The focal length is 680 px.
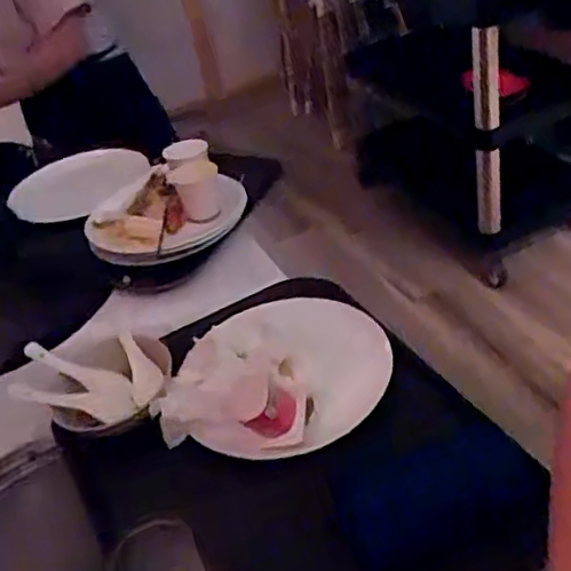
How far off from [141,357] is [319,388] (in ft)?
0.756

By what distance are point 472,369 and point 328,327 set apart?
147.6cm

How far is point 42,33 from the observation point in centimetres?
144.6

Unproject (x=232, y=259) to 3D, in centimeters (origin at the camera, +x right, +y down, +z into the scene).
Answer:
(-7.9, -4.1, 105.1)

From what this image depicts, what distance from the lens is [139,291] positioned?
1.008m

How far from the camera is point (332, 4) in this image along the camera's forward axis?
7.102 ft

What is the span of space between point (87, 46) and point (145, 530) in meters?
1.122

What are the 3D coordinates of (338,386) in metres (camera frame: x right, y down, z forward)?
(0.058, 0.109, 0.744)

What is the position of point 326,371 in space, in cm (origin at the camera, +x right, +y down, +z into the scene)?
(4.6, 9.5, 76.2)

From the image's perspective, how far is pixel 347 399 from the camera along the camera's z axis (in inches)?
28.71

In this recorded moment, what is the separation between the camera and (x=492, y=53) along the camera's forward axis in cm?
168.2

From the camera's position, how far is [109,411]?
0.830 meters

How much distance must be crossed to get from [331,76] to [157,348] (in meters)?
1.432

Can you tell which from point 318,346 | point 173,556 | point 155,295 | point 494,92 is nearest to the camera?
point 173,556

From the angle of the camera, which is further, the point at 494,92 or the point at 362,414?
the point at 494,92

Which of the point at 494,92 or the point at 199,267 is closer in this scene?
the point at 199,267

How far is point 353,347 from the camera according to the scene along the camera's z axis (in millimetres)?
782

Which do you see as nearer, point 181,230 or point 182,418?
point 182,418

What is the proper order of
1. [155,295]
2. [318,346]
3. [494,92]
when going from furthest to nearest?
[494,92], [155,295], [318,346]

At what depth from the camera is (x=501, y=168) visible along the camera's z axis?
1.929 metres

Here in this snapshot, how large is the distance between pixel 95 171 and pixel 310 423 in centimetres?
86.4

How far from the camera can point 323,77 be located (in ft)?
6.661

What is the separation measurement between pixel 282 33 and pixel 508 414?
135.8 cm
